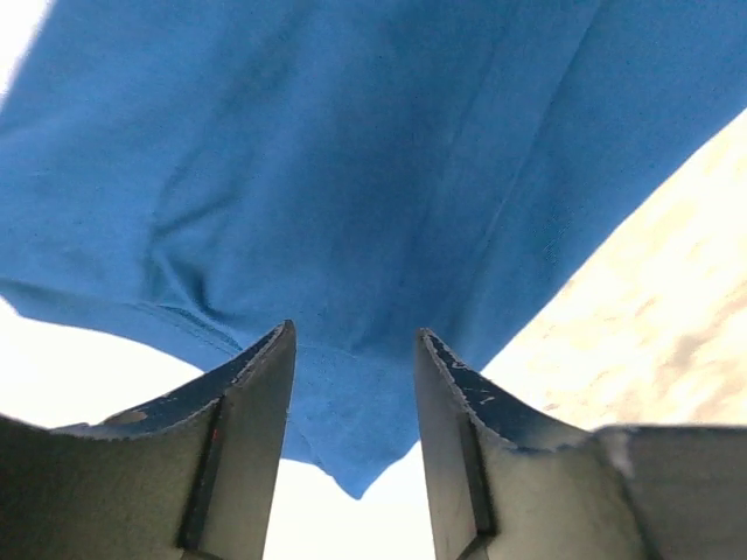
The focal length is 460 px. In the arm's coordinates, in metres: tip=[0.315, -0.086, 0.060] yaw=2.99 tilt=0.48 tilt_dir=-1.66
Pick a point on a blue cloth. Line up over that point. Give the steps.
Blue cloth: pixel (369, 172)
Where the gripper would land: (362, 284)
Offset right in the picture ~ 0.002 m
Offset up in the picture ~ 0.047 m
Picture right, in the arm's axes = (cos(yaw), sin(yaw)) = (cos(2.99), sin(2.99)) = (-0.989, 0.151)
Picture up, in the arm's axes = (-sin(yaw), cos(yaw)) = (-0.151, -0.989)
Move = offset right * picture right + offset up * picture up = 0.002 * (-0.989, 0.151) + 0.047 * (-0.151, -0.989) = (-0.009, -0.046) m
New position = tip + move = (0.315, -0.086) + (-0.009, -0.046) = (0.306, -0.132) m
Length of the move = sqrt((-0.009)**2 + (-0.046)**2) = 0.047 m
Lined up to begin with (within 0.02 m)? 0.047 >= 0.02, so no
